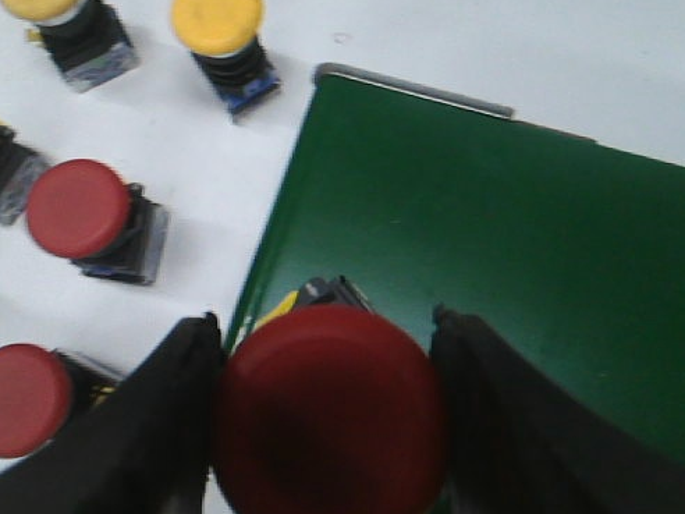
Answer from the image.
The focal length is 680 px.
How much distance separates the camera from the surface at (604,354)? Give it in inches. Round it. 10
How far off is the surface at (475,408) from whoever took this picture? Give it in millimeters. 103
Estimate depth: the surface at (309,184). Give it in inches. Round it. 10
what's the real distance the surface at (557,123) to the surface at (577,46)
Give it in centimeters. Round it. 4
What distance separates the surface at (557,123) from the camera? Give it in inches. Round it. 13
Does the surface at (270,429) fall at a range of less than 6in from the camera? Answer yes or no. yes
